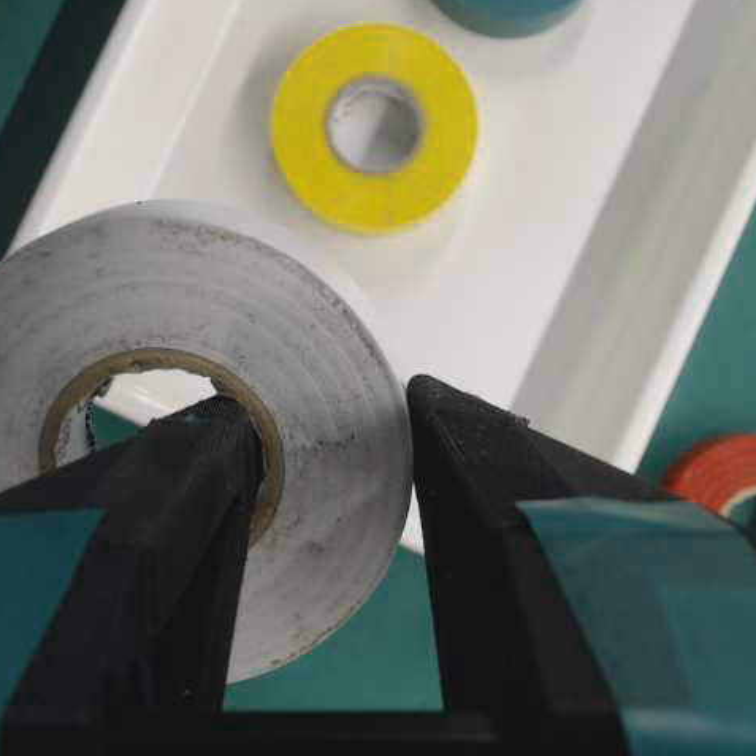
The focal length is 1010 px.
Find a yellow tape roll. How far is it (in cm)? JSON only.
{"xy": [392, 62], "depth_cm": 36.0}
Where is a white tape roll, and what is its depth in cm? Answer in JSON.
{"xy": [141, 284], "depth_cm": 13.6}
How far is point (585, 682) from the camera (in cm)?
7.3
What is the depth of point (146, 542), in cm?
9.5
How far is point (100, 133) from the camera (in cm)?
34.7
